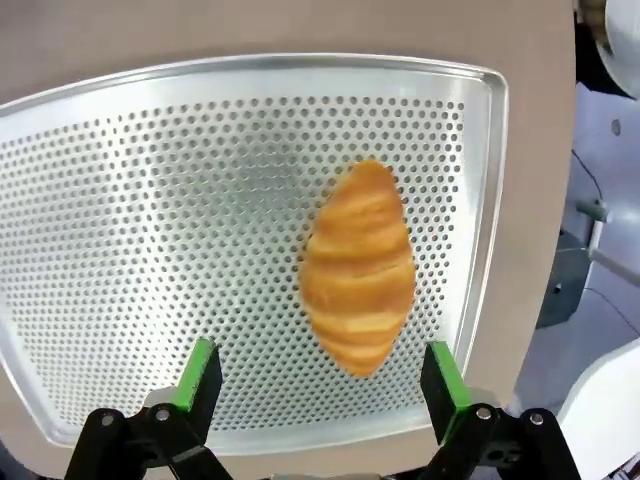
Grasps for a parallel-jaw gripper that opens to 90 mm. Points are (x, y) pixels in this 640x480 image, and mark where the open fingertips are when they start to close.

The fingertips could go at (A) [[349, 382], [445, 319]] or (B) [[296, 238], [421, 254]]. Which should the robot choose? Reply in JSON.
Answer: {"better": "B", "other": "slips"}

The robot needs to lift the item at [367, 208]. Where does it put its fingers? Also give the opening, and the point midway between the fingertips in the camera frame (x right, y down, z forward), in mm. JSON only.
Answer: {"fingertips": [[282, 271], [418, 281]], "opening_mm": 88, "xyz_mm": [21, 18, 222]}

